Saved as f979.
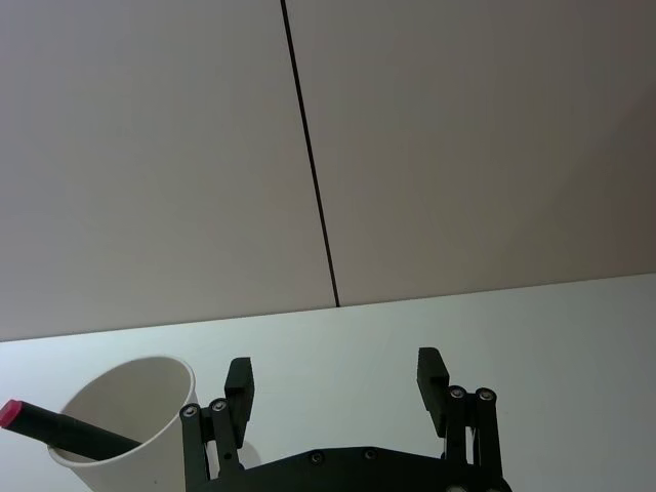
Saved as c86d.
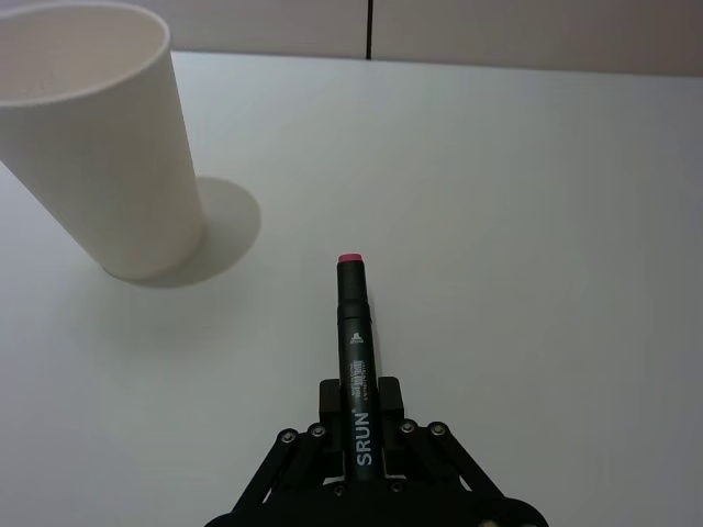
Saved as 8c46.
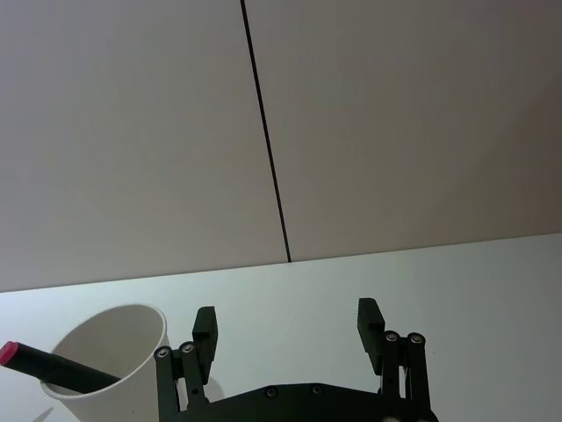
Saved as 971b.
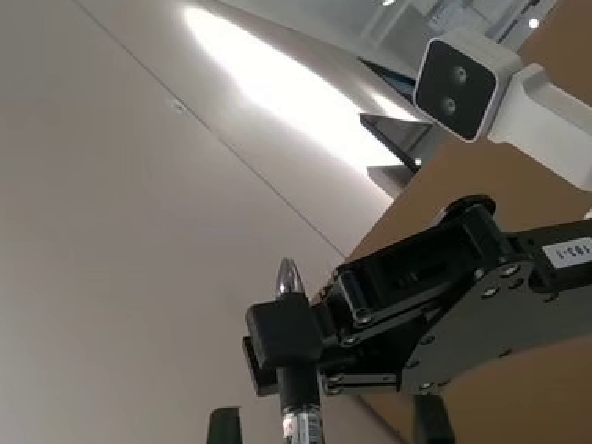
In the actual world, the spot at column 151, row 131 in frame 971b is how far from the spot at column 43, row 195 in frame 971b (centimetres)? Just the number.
39.1

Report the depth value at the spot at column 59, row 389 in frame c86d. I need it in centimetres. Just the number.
21.1

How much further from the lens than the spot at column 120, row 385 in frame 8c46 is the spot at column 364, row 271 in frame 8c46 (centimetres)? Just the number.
23.5

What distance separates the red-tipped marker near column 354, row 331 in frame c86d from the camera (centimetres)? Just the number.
17.9

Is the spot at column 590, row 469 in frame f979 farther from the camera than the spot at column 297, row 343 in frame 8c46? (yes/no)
no

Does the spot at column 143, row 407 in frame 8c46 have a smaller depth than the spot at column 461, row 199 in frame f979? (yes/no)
yes

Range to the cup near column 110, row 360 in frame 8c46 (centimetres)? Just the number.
29.3

